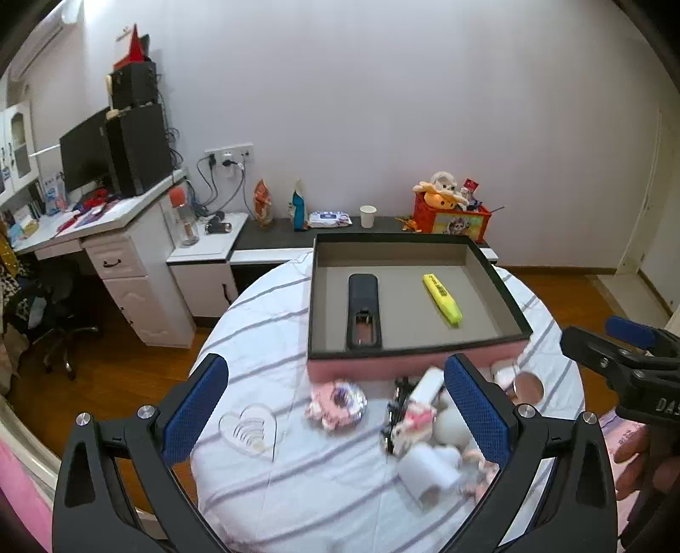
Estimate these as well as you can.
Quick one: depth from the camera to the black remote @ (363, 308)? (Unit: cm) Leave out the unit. 35.3
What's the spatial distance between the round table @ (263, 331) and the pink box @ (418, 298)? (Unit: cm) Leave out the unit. 23.4
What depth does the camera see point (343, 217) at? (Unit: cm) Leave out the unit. 122.6
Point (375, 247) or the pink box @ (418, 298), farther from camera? point (375, 247)
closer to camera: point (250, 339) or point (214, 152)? point (250, 339)
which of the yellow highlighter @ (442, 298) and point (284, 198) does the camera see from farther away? point (284, 198)
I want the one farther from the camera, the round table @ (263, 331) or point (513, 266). point (513, 266)
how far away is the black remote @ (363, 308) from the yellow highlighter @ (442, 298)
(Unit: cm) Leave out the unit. 12.0
